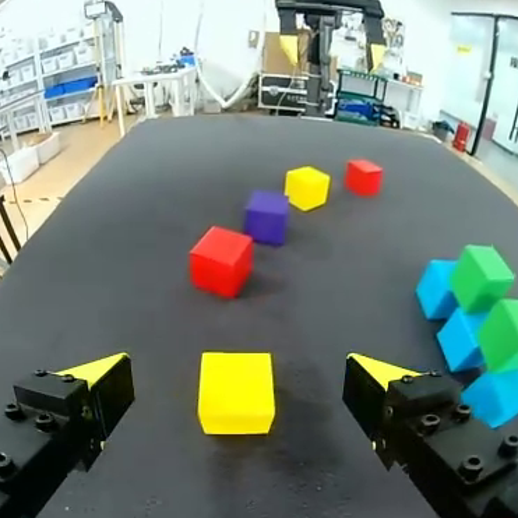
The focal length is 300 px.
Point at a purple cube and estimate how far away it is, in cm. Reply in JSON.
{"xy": [268, 218], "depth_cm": 21.8}
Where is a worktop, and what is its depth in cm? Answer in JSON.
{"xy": [102, 253], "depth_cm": 21.6}
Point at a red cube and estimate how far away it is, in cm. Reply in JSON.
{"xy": [221, 261], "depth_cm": 17.0}
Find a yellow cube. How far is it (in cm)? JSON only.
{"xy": [235, 395], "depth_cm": 10.7}
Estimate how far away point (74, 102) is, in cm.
345.0
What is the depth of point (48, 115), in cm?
337.7
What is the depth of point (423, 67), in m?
3.370
